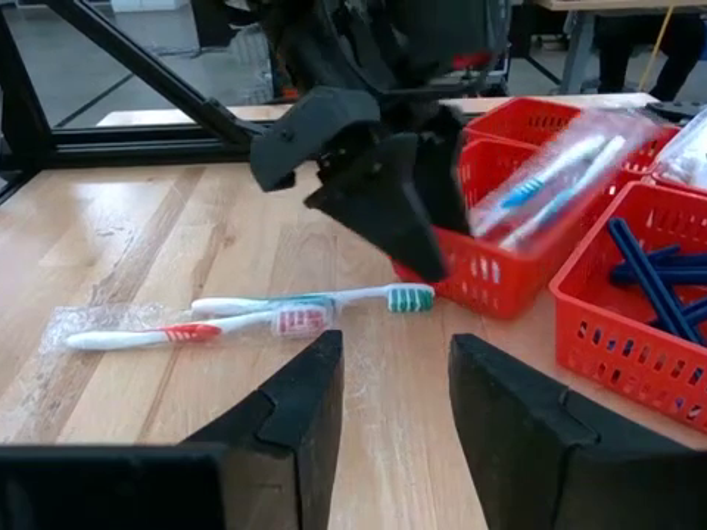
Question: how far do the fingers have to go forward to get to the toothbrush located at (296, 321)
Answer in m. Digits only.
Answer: 0.172

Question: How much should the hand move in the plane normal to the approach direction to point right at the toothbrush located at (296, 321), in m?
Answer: 0.042 to the left and 0.082 down

